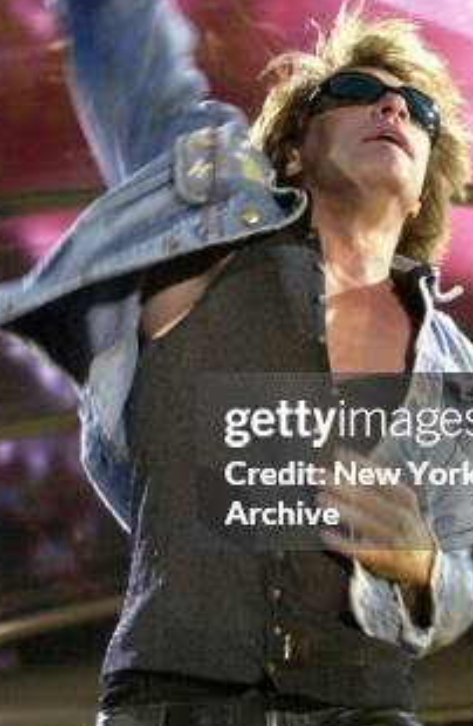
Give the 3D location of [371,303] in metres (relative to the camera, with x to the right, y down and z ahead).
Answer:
(0.23, -0.10, 3.39)

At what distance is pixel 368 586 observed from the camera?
298 cm

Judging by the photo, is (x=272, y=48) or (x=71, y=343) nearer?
(x=71, y=343)

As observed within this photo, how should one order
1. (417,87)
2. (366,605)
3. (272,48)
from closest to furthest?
(366,605), (417,87), (272,48)

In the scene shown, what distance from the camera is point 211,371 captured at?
3.06 meters

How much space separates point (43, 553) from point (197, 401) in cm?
411

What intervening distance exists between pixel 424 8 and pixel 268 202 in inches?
113

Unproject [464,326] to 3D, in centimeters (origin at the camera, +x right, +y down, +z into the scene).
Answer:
(79, -12, 672)

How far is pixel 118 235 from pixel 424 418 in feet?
2.00

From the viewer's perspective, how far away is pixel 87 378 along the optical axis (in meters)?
3.14

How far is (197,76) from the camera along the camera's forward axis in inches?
129

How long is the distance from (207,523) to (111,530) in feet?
13.4

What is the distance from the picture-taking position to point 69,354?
3215 millimetres

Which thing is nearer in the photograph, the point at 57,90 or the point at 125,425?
the point at 125,425

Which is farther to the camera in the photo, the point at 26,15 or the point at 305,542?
the point at 26,15

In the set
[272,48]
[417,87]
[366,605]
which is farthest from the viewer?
[272,48]

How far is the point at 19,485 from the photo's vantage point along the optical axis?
694 cm

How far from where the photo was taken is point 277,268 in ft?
10.5

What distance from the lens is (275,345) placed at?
3.14m

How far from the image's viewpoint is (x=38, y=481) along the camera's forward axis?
6907mm

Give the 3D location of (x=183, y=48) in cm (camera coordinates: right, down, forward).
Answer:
(-9, -53, 324)

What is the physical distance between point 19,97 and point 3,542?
6.13ft

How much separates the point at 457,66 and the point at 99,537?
2.22 m
